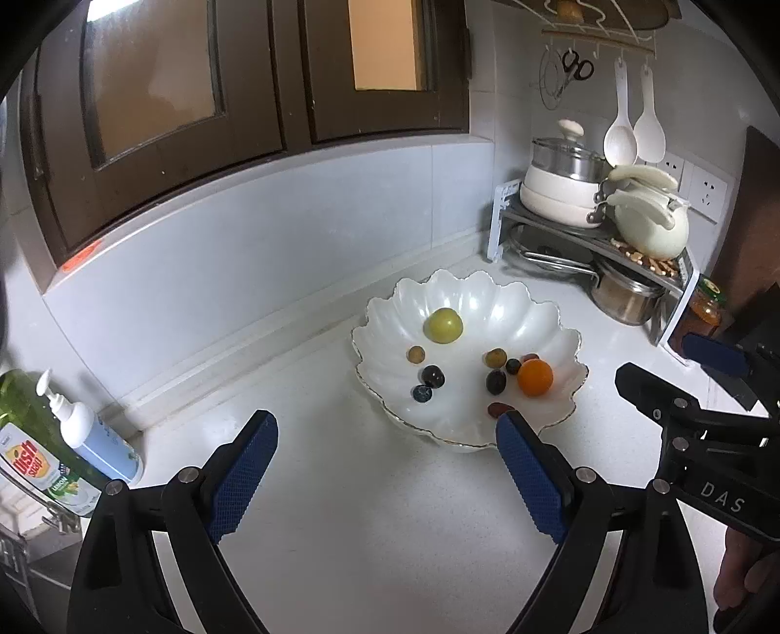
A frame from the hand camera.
> The camera is staying still. Which way should the orange fruit at (x=535, y=377) move so it's centred from side to side in the photo?
left
> What 3D move in camera directions (left/right, up/down, forward/back) takes the orange fruit at (x=535, y=377) to the position of the yellow-green round fruit at (x=442, y=326)? Answer in inches. Round it.
left: 4 inches, then up: 2 inches, then forward: 3 inches
> The spot occupied by the white scalloped plate at (x=499, y=315) is where the yellow-green round fruit at (x=442, y=326) needs to end up; what move in the camera's left/right, up/down and forward/back directions gets it there? Answer in inches. Round it.
right: 4 inches, then up: 1 inch, then forward: 2 inches
